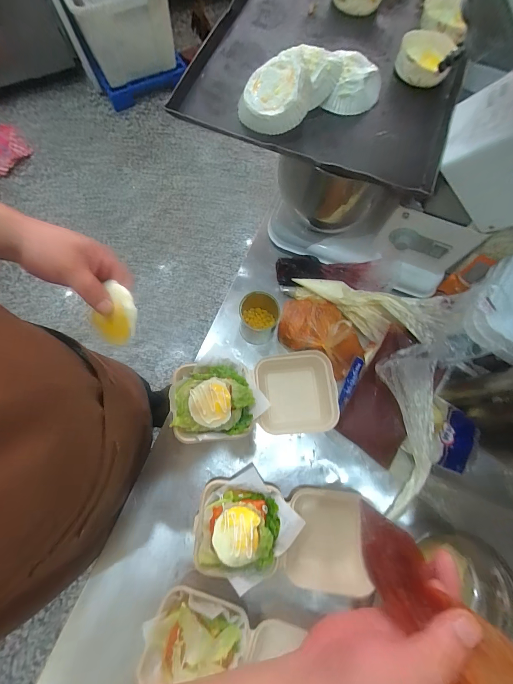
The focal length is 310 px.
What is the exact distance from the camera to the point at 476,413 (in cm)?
54.6

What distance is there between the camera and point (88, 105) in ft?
6.082

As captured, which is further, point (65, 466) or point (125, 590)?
point (125, 590)

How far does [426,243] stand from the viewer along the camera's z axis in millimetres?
583

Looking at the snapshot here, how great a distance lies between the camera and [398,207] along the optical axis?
1.778ft

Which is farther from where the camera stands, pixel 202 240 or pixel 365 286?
pixel 202 240

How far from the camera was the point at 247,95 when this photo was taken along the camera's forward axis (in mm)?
459

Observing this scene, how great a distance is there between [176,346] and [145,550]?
0.992 metres

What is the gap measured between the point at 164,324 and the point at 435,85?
1253 mm

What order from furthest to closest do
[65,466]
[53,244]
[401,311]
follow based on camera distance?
[401,311] > [53,244] > [65,466]

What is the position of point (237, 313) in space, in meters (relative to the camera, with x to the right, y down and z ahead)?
(-0.041, -0.059, 0.644)

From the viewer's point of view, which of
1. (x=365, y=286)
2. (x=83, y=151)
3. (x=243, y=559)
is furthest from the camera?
(x=83, y=151)

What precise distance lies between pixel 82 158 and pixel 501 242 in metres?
2.047

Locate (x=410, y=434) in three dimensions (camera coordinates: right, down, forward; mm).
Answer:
(271, 163, 540)

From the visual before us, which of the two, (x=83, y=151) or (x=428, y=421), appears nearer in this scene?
(x=428, y=421)

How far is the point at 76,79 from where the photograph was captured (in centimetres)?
179.3

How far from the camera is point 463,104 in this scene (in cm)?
47.1

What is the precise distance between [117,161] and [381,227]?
5.724ft

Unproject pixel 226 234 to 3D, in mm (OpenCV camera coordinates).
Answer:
(-157, -565, 1615)

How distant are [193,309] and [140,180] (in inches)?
32.07

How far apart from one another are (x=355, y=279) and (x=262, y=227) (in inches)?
9.91

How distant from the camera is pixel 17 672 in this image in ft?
3.860

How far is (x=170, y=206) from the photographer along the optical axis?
5.412ft
